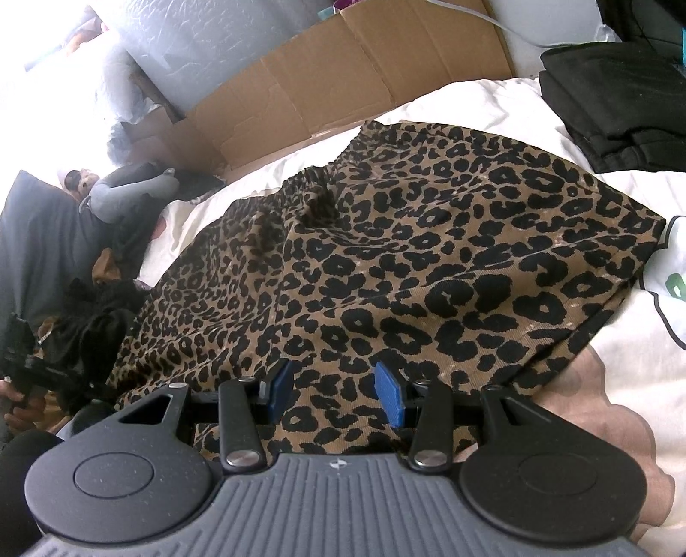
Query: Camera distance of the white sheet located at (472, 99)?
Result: 357 mm
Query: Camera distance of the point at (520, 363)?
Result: 167 mm
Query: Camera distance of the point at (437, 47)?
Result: 389 mm
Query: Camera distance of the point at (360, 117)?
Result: 566 mm
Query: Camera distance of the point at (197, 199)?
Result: 711 mm
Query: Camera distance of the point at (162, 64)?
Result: 582 mm
